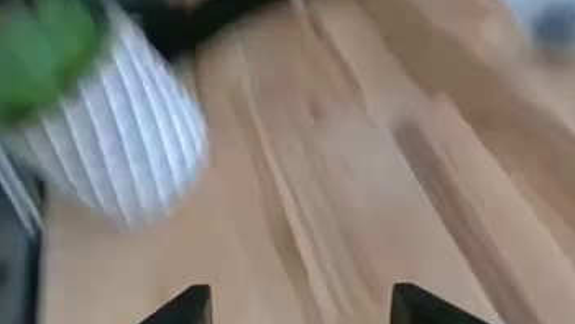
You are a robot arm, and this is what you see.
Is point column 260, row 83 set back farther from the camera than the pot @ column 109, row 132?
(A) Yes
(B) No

A

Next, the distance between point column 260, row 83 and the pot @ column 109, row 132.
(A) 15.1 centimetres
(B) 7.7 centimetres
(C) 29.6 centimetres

A

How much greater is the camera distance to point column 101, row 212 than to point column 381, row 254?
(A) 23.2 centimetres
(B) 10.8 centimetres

B

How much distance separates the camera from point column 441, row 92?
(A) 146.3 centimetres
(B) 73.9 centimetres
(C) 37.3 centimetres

C

